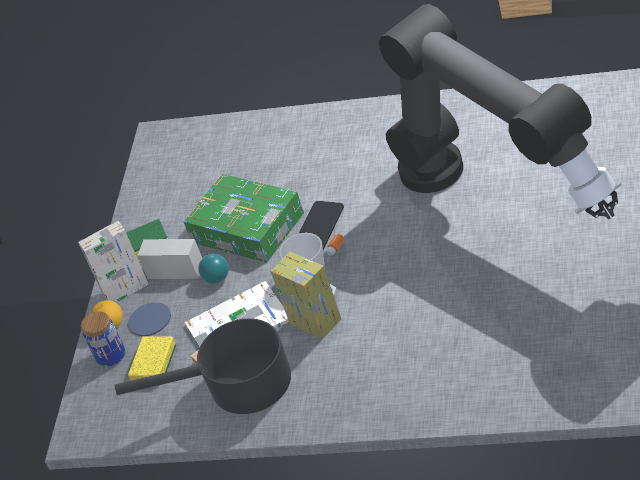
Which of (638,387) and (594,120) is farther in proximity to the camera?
(594,120)

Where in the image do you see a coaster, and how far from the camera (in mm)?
(149, 319), 3655 mm

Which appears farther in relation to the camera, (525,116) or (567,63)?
(567,63)

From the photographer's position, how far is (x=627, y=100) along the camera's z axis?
379.4 cm

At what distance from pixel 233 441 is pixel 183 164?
2.817ft

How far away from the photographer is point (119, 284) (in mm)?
3697

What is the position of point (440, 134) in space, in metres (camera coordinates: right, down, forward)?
(0.254, -0.222, 3.665)

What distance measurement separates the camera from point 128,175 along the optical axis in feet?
13.174

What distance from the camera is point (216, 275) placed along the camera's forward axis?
3649 millimetres

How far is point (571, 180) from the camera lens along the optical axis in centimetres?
327.8

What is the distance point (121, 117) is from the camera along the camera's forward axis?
5.250m

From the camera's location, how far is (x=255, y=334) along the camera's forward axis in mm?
3484

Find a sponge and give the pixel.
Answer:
(152, 357)

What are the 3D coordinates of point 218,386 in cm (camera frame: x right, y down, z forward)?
(-19.6, 28.4, 336.4)

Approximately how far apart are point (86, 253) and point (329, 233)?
0.516m

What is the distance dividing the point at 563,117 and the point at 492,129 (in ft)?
2.031

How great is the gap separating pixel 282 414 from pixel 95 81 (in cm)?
227.8

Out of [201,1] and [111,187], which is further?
[201,1]

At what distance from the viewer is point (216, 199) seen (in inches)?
148.88
